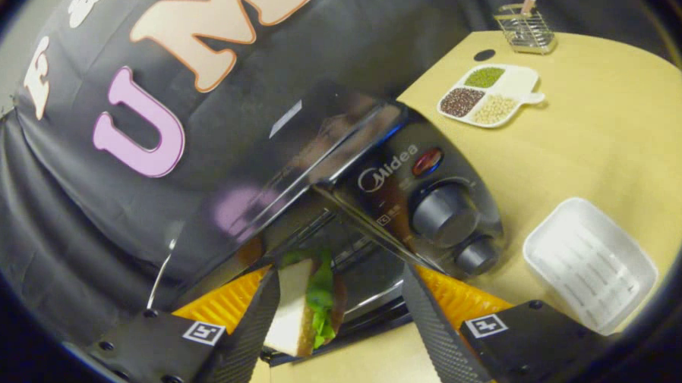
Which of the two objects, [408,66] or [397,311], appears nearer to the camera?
[397,311]

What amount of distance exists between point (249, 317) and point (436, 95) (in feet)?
1.611

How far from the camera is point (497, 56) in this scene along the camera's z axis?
354mm

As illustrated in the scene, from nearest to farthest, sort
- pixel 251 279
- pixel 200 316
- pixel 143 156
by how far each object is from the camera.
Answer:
pixel 200 316 → pixel 251 279 → pixel 143 156

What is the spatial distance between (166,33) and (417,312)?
27.30 inches

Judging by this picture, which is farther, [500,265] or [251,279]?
[500,265]

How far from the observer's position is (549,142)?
8.13 inches

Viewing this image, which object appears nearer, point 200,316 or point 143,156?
point 200,316

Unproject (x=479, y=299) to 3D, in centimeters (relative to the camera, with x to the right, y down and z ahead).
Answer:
(6.3, 5.8, 9.1)

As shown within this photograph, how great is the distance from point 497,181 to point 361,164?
0.719ft

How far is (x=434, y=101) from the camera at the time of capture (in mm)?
417

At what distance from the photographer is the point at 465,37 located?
48.8 centimetres

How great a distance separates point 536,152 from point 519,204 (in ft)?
0.253

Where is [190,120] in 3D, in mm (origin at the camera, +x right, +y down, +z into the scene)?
(-378, -195, 516)

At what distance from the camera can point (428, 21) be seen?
17.78 inches

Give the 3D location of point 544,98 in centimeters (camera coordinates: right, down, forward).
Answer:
(25.9, -12.7, 21.4)

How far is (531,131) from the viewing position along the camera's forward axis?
0.231 m

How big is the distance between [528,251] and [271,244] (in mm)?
189

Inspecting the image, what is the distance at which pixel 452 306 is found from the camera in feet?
0.297

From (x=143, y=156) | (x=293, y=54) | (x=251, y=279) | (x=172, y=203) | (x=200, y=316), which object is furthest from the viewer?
(x=172, y=203)

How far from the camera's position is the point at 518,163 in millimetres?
228

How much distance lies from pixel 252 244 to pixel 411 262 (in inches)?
3.45

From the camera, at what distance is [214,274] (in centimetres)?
12.8
